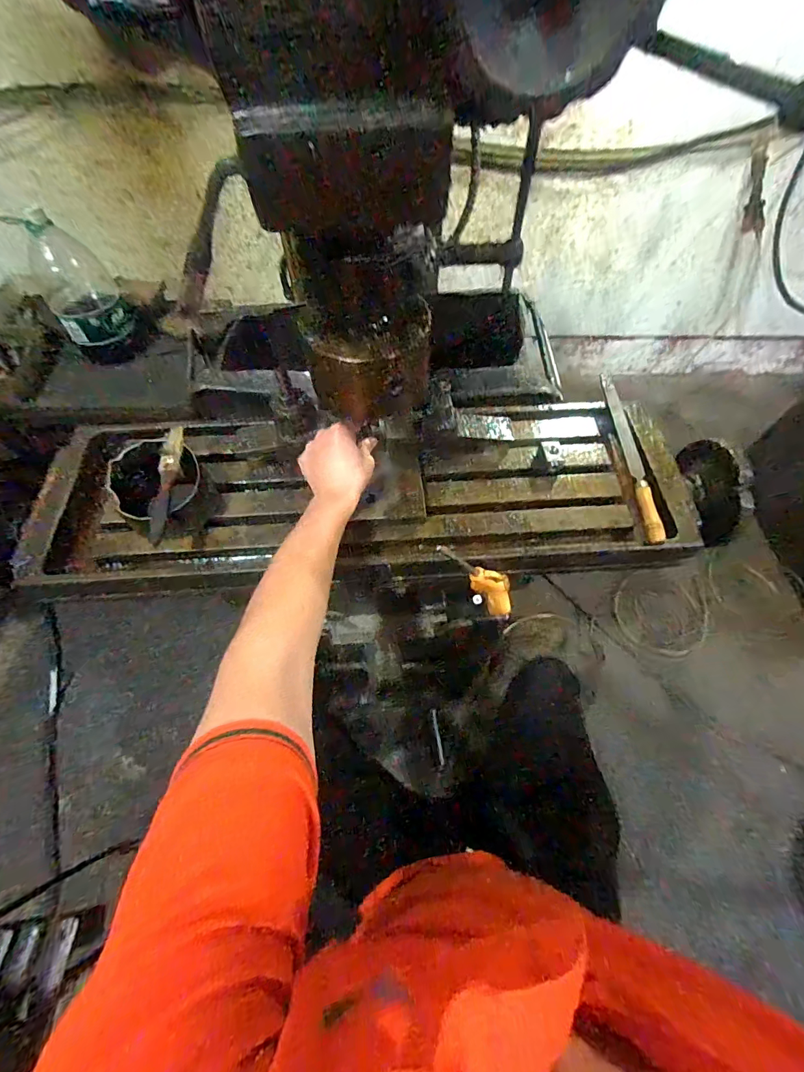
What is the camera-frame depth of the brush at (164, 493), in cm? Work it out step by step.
Edge pixels: (178, 426), (154, 544)
Physical size parallel to the image plane ~ 13.7 cm
Apparent size = sqrt((178 - 154)**2 + (544 - 426)**2) = 120 px
Focal length ~ 440 px
Distance from the camera = focal length * physical size / apparent size = 440 * 13.7 / 120 = 50.2 cm
